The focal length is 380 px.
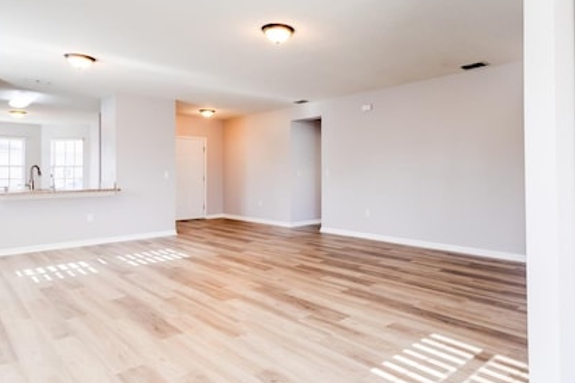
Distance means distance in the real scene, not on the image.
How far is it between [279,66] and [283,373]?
3.95 metres

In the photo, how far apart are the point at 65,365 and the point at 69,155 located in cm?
977

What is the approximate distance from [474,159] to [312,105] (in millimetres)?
3584

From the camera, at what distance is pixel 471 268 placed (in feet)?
14.2

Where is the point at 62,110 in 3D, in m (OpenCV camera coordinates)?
(-4.73, -1.75, 8.74)

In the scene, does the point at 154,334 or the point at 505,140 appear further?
the point at 505,140

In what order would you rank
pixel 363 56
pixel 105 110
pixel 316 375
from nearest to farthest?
pixel 316 375, pixel 363 56, pixel 105 110

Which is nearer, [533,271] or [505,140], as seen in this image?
[533,271]

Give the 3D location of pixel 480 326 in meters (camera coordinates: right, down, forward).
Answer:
(1.45, 1.00, 2.73)

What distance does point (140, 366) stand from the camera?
242cm

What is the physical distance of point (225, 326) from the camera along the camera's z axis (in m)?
3.00

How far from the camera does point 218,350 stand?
2604mm

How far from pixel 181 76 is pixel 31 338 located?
3.84 m

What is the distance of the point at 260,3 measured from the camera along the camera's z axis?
10.5ft

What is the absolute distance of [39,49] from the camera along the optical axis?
4.61 meters

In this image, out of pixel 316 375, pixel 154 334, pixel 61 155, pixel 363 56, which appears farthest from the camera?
pixel 61 155

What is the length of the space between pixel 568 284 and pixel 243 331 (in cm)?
212

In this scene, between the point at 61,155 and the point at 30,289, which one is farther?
the point at 61,155

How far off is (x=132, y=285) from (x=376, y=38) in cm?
363

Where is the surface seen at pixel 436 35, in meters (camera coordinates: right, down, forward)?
(1.55, -1.61, 3.76)

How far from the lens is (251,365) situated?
2.37 meters

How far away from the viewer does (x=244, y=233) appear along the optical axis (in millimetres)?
7502

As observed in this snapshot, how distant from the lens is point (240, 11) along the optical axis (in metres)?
3.39
